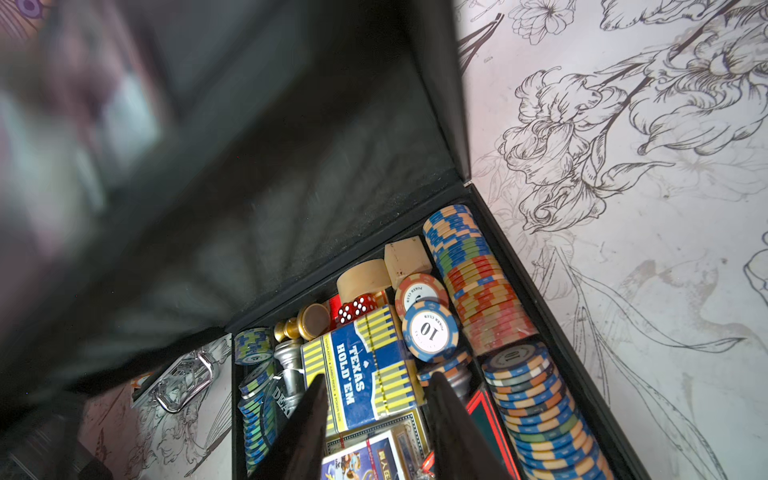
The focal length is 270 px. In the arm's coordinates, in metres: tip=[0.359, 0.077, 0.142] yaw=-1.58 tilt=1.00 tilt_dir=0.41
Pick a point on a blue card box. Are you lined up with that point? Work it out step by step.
Blue card box: at (362, 357)
Going straight down, the gripper lands at: (461, 378)
Gap right in the image ~ -0.070 m
Gap up in the image ~ 0.011 m
Image right, in the arm's axes = (cos(yaw), sin(yaw)) = (cos(-1.58), sin(-1.58)) = (-0.009, -1.000)
Image up, in the arm's axes = (-sin(yaw), cos(yaw)) = (1.000, -0.009)
Move = gap right * image right + gap up * image up = -0.070 * (-0.009, -1.000) + 0.011 * (1.000, -0.009) = (0.012, 0.070) m
Goal = tip + move = (0.359, 0.077) + (0.012, 0.070) = (0.371, 0.147) m
Distance to move = sqrt(0.012**2 + 0.070**2) = 0.071 m
Lined up (within 0.02 m)? 0.071 >= 0.02, so no
